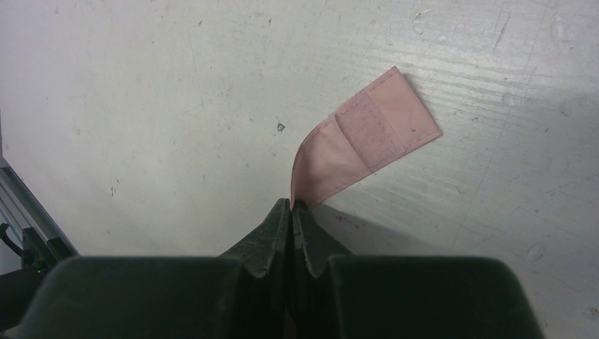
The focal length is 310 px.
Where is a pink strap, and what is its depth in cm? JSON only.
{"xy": [381, 125], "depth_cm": 12.3}
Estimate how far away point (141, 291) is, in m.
0.03
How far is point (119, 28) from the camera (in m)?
0.23
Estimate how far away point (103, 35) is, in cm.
25.2
